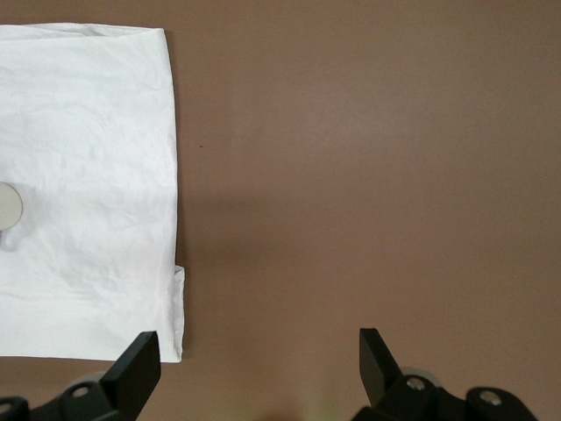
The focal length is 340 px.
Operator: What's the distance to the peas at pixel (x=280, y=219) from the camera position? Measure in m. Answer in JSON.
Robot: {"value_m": null}
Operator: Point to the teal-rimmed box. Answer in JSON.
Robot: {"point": null}
